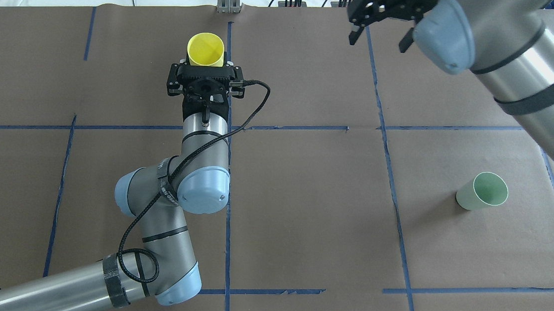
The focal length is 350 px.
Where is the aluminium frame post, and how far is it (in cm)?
(229, 2), 99.3 cm
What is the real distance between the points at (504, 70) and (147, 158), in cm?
71.5
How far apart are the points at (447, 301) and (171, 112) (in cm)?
78.2
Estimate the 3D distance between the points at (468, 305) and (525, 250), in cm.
19.6
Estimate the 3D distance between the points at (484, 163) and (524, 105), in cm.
56.5
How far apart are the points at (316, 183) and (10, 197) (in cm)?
73.1
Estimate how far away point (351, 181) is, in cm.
85.1
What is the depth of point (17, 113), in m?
0.902
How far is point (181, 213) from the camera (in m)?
0.570
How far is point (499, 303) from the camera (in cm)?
75.7
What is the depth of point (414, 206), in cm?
82.7
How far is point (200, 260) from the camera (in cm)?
78.2
